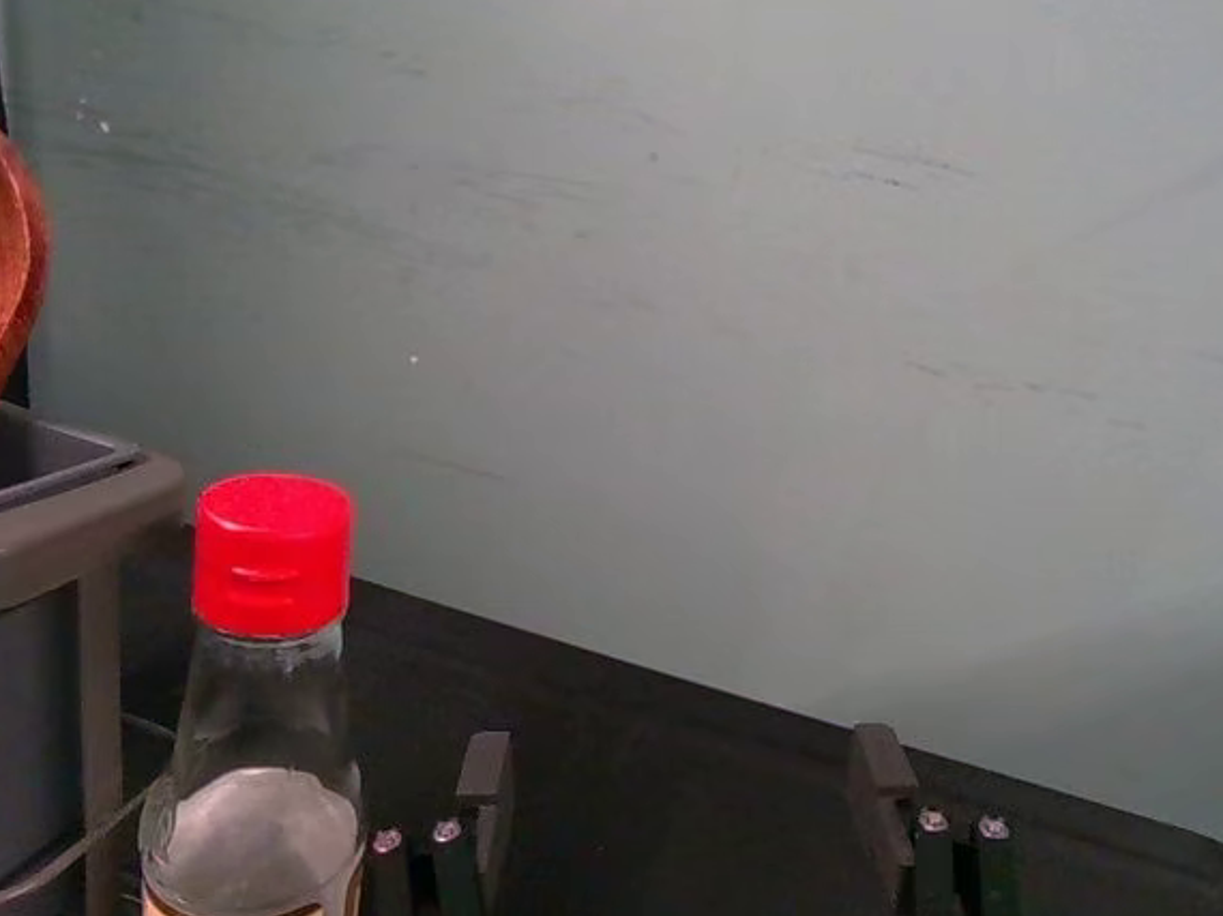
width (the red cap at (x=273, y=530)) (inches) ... 1.1
